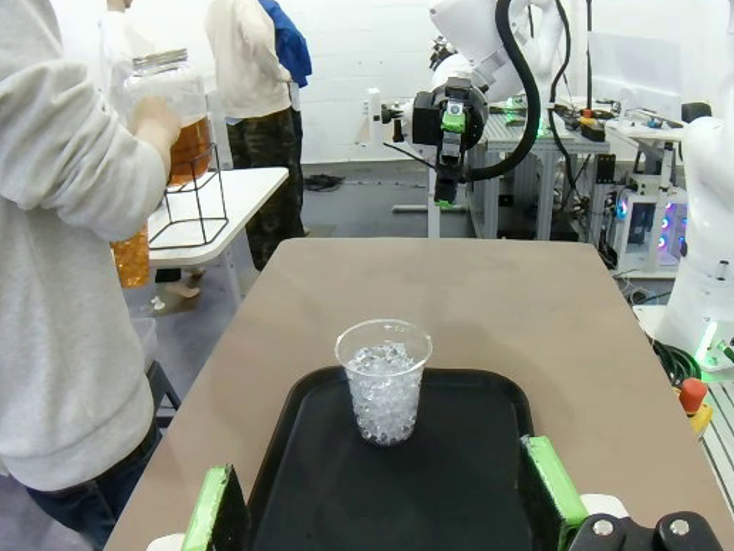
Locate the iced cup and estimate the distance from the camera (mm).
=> (383, 382), 452 millimetres
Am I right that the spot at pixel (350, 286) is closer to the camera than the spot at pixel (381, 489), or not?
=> No.
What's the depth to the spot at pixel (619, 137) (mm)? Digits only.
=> 2474
